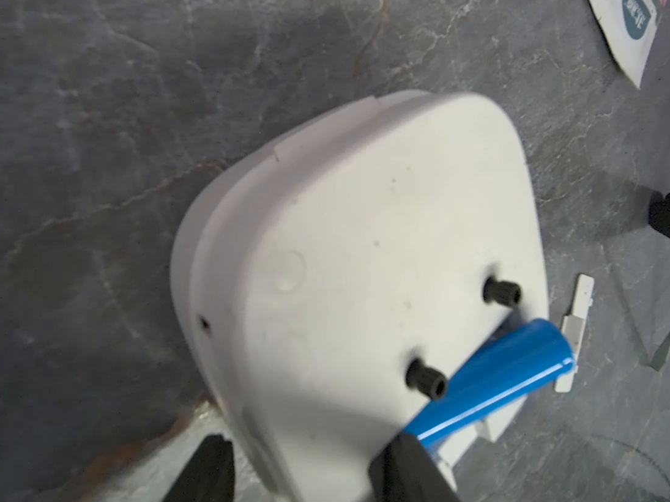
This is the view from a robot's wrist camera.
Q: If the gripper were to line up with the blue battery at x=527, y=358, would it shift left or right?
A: Right
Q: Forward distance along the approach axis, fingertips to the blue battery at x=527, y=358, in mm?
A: Around 13 millimeters
